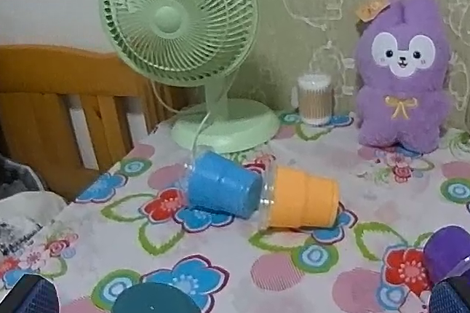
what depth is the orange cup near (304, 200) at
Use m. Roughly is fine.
0.46 m
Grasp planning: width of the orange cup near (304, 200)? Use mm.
74 mm
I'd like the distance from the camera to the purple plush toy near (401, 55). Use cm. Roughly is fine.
59 cm
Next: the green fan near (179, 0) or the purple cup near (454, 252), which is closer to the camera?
the purple cup
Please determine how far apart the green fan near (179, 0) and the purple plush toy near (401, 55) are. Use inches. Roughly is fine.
12 in
